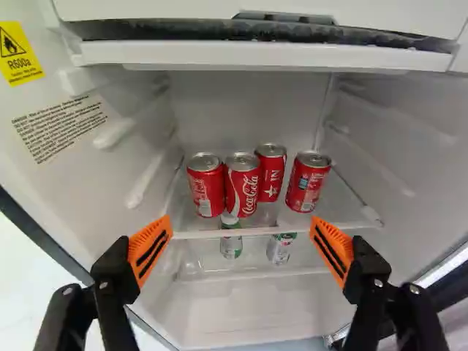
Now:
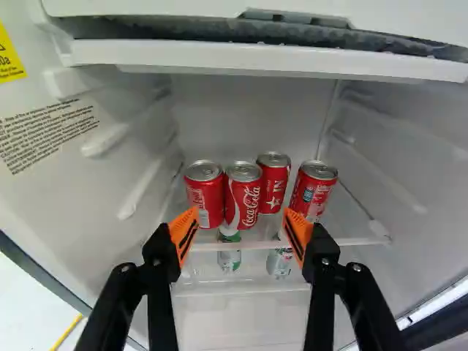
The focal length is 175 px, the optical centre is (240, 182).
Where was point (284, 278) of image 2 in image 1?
[284, 264]
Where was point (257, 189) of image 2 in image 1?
[255, 178]
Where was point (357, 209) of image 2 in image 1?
[352, 196]
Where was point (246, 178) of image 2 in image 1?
[244, 167]
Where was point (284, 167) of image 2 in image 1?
[281, 157]
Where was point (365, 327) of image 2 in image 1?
on the gripper
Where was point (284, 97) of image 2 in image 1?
[280, 90]
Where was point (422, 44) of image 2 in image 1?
[404, 37]
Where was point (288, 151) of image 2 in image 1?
[284, 141]
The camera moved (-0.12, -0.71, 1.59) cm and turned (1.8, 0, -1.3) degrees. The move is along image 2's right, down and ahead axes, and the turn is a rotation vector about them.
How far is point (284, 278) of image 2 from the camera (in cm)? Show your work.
In image 1: (284, 264)
Lens distortion: small
Corrected for the turn = (284, 264) rotated by (-1.8, 0, 1.3) degrees = (283, 272)
Parallax in y = 272 - 278 = -6 px, too small to triangulate
Depth ≈ 40.1 cm
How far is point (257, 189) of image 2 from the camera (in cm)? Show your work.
In image 1: (255, 178)
Lens distortion: small
Corrected for the turn = (255, 178) rotated by (-1.8, 0, 1.3) degrees = (255, 184)
Parallax in y = 184 - 189 = -5 px, too small to triangulate
Depth ≈ 25.6 cm
